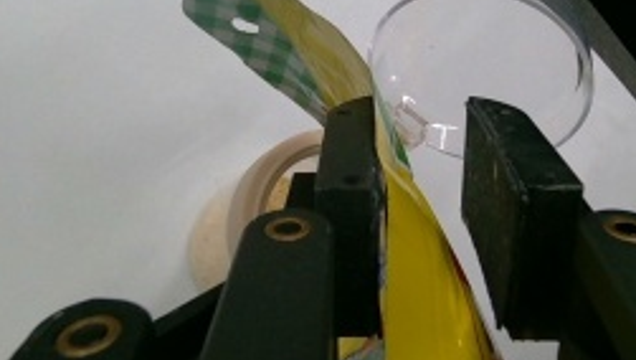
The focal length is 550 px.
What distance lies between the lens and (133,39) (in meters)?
0.29

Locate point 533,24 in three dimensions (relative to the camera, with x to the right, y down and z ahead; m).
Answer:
(0.070, -0.050, 0.169)

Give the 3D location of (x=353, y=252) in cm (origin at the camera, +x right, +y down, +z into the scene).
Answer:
(0.5, 1.0, 8.1)

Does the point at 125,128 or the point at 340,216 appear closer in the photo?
the point at 340,216

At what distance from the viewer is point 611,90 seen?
1.435 ft

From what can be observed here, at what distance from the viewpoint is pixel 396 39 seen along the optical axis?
0.19 meters

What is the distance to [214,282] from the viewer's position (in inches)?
11.23

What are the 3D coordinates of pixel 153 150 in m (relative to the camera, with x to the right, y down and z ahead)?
(-0.083, -0.015, 0.286)

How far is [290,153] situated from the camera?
0.698 ft

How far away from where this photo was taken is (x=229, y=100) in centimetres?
30.8

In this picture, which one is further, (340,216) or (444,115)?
(444,115)

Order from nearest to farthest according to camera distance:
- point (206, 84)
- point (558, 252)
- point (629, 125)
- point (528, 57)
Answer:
point (558, 252), point (528, 57), point (206, 84), point (629, 125)

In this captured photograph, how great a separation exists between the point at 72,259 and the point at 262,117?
0.12 metres

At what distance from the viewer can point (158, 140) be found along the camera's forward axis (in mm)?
289

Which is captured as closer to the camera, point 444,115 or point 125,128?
point 444,115

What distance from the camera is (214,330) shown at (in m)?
0.06

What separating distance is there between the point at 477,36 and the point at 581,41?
0.111 ft

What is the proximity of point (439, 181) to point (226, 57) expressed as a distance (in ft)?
0.50

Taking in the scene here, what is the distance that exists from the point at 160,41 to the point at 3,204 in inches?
4.30

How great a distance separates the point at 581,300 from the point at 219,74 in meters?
0.26

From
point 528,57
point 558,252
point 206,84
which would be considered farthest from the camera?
point 206,84

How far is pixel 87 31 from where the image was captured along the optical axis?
0.937ft

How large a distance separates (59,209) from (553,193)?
9.58 inches
